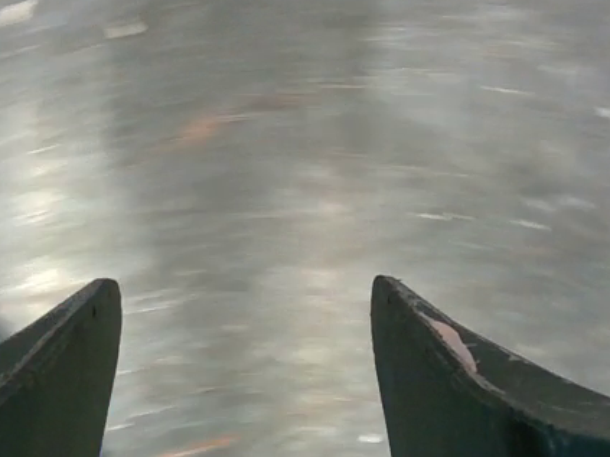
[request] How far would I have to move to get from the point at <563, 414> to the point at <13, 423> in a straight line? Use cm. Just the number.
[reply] 6.8
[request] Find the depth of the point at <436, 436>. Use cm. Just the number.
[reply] 9.9
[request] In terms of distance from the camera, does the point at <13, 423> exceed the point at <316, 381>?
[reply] no
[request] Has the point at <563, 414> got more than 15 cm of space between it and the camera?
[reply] no
